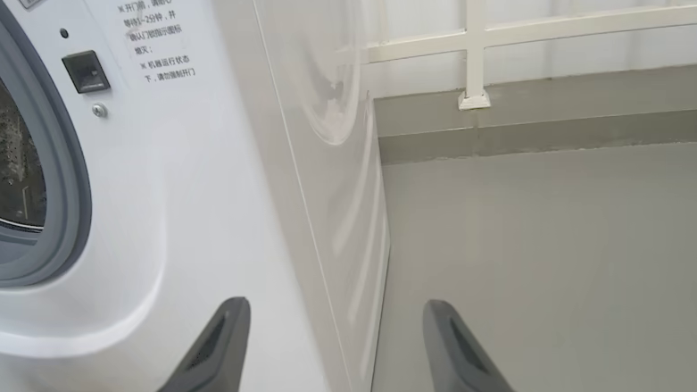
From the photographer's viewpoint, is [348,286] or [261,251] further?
[348,286]

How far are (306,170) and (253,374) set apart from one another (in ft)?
0.589

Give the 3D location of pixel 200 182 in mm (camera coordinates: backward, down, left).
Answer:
(-258, -7, 87)

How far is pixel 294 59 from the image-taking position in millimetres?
301

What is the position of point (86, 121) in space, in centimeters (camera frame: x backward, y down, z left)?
(-26.8, -4.6, 16.2)

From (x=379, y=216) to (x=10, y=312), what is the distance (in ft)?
1.536

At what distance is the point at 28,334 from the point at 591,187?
0.910m

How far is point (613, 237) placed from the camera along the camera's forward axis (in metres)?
0.728

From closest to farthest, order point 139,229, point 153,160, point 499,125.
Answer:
point 153,160 → point 139,229 → point 499,125

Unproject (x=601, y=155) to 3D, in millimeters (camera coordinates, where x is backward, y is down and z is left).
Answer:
(-951, -80, -521)

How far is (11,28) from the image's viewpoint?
0.241m

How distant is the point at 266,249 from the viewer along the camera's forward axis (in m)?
0.279

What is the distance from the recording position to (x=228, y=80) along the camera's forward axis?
0.225 m

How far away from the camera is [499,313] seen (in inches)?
24.66

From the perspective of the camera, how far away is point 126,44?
0.219 metres

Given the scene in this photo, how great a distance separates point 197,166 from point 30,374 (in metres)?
0.361

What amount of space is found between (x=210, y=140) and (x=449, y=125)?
2.760 ft

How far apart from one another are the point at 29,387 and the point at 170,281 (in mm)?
295

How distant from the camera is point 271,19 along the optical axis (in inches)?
10.43

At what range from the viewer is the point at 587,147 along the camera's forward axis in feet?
3.214

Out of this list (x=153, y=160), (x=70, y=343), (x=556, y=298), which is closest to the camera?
(x=153, y=160)

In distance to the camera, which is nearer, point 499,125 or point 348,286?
point 348,286

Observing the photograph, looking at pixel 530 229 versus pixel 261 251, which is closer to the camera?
pixel 261 251
